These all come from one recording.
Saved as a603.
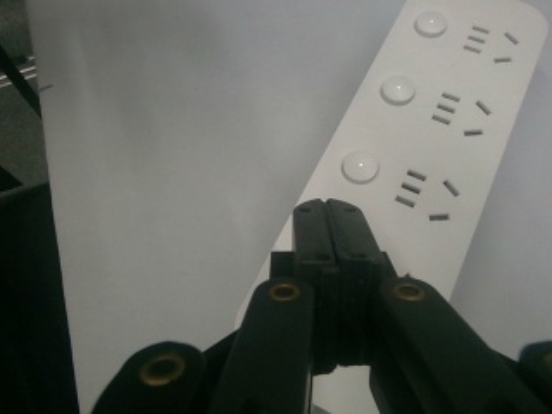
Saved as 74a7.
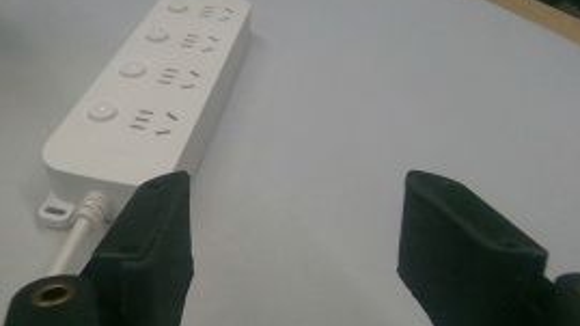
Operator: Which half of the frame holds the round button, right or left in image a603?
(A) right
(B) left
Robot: A
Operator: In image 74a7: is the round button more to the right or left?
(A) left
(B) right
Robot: A
